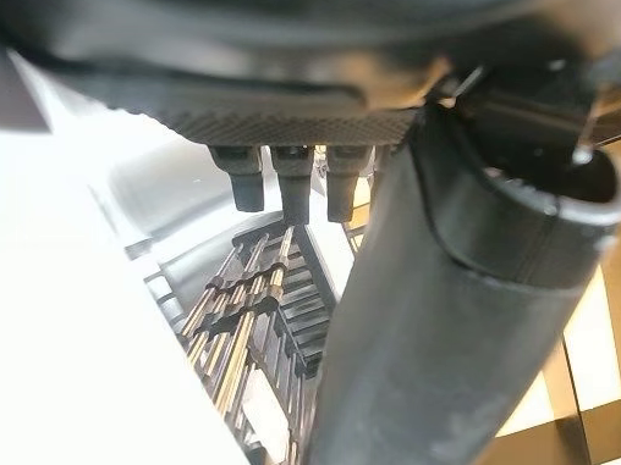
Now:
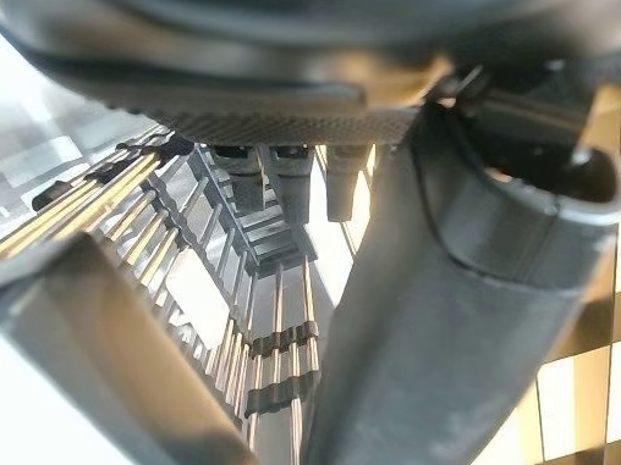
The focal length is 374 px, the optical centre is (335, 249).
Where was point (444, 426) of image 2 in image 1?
on the gripper
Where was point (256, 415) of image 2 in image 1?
out of view
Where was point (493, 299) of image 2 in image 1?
on the gripper
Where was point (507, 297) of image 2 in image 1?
on the gripper
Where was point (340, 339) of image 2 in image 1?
on the gripper
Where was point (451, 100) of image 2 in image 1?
on the gripper
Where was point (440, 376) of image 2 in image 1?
on the gripper
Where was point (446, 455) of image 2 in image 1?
on the gripper
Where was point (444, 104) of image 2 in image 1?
on the gripper
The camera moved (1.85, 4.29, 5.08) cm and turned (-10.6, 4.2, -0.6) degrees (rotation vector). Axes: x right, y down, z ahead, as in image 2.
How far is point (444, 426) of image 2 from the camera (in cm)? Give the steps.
Match in image 1: it moves with the camera, so can't triangulate
Estimated depth ≈ 6.5 cm
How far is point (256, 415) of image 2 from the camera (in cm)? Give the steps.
Match in image 1: out of view, so can't triangulate
Estimated depth ≈ 29.2 cm
